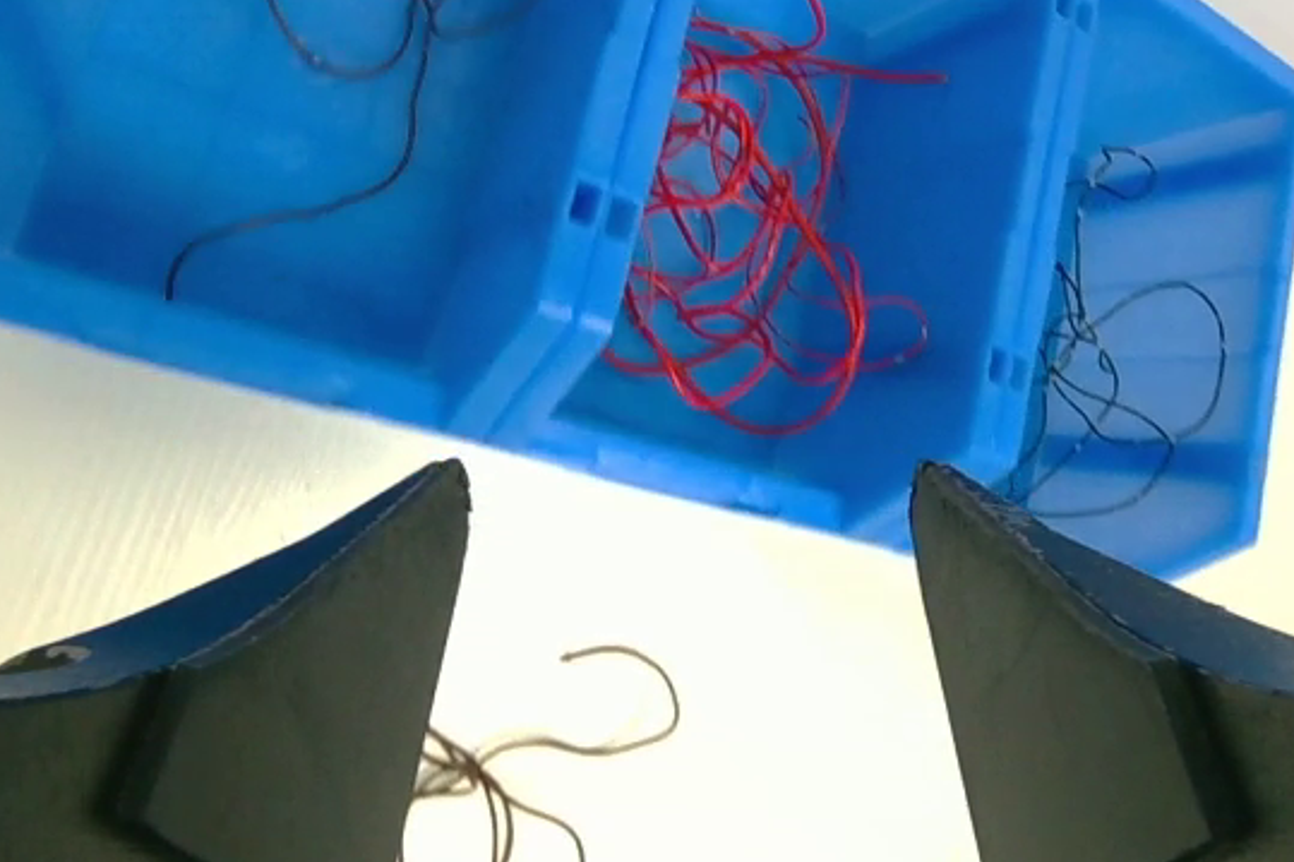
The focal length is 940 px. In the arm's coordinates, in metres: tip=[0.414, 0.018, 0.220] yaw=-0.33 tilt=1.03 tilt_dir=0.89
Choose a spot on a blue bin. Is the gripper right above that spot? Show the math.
Blue bin: at (123, 106)
Spot straight below the gripper: (395, 458)
Error right in the image ≈ -0.087 m
Error up in the image ≈ 0.113 m
Image right, in the arm's axes = (cos(yaw), sin(yaw)) = (cos(-0.33), sin(-0.33)) = (0.946, -0.324)
Image up, in the arm's axes = (-sin(yaw), cos(yaw)) = (0.324, 0.946)
Move = error right × image right + error up × image up = -0.087 × (0.946, -0.324) + 0.113 × (0.324, 0.946) = (-0.046, 0.135) m
Target = tip + move = (0.414, 0.018) + (-0.046, 0.135) = (0.368, 0.153) m
Length of the move = √((-0.046)² + 0.135²) = 0.143 m
Lined up (within 0.02 m)? 0.143 ≥ 0.02, so no
